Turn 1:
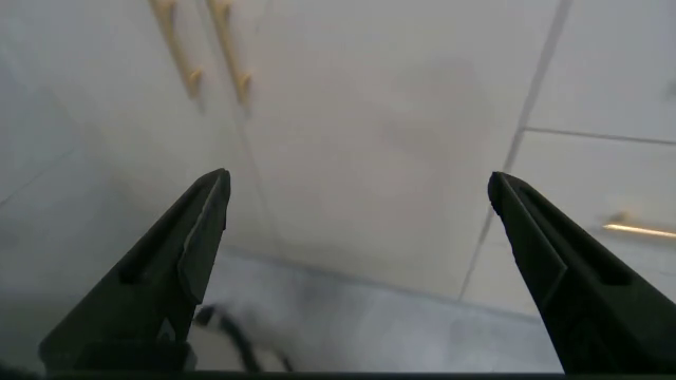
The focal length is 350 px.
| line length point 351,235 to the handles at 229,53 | 0.34 meters. |
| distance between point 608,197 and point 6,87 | 0.85 meters. |
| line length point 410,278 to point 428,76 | 0.40 meters. |
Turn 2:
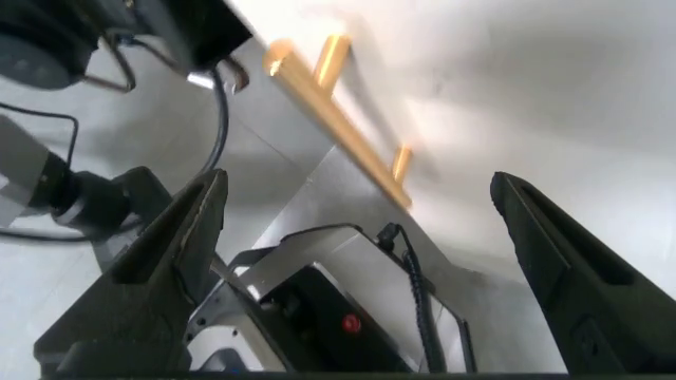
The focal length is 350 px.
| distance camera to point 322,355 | 0.60 meters. |
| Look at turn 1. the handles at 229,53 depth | 0.37 meters. |
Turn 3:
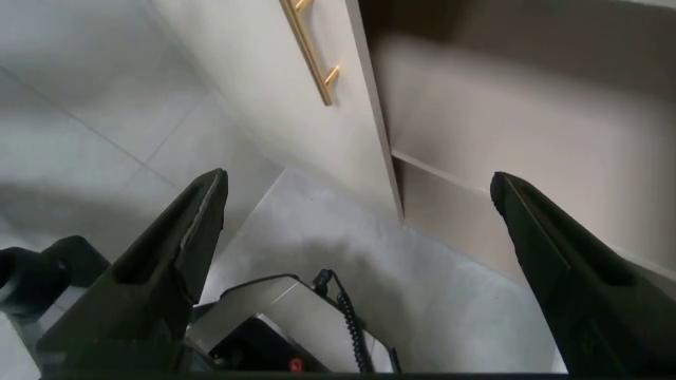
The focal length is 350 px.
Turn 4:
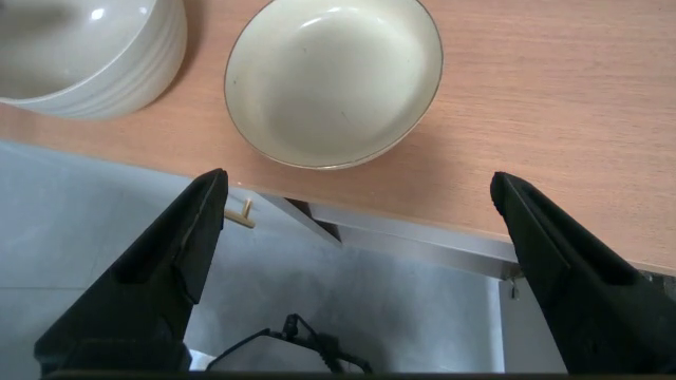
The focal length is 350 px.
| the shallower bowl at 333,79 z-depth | 0.25 meters. |
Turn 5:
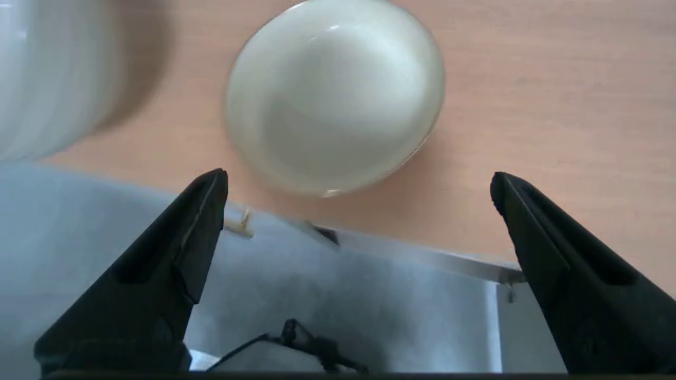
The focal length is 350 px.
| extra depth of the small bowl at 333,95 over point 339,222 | 0.03 meters. |
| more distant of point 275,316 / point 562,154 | Point 275,316. |
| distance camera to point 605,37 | 0.23 meters. |
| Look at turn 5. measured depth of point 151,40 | 0.30 meters. |
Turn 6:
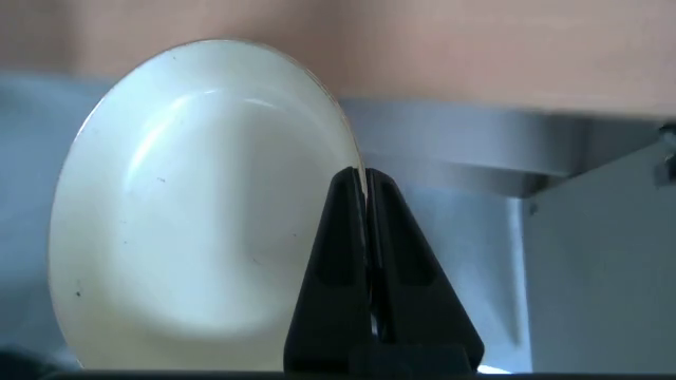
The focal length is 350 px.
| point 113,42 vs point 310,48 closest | Point 310,48. |
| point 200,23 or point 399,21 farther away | Point 200,23. |
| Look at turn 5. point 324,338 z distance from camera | 0.94 meters. |
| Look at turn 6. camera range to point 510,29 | 0.20 meters. |
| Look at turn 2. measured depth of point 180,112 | 0.66 meters. |
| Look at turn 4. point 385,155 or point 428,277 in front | Point 385,155. |
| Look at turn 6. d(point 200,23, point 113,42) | 0.09 meters. |
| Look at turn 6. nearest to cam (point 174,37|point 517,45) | Point 517,45. |
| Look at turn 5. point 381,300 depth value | 0.92 meters. |
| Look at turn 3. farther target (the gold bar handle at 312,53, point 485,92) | Point 485,92. |
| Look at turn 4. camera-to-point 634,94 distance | 0.21 meters. |
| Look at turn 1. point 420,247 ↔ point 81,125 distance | 0.61 meters. |
